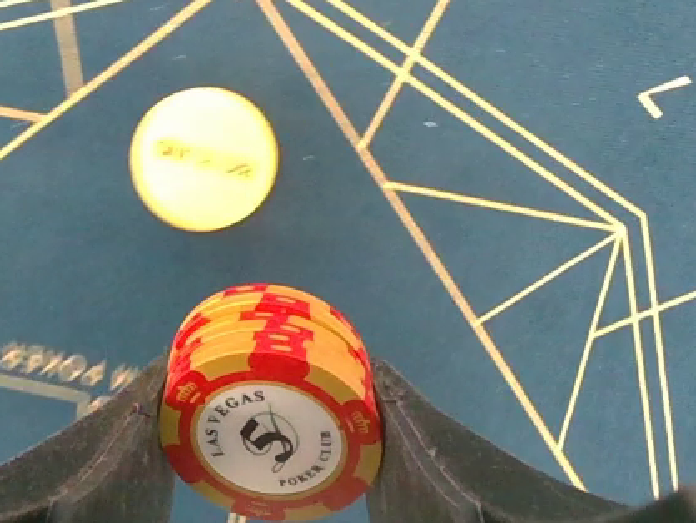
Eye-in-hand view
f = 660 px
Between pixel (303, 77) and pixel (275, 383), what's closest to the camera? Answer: pixel (275, 383)
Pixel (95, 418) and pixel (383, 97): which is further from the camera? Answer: pixel (383, 97)
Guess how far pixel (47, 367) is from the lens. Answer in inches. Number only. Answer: 9.1
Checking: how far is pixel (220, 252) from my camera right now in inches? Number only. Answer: 9.1
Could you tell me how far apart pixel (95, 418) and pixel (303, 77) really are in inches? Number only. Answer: 6.0
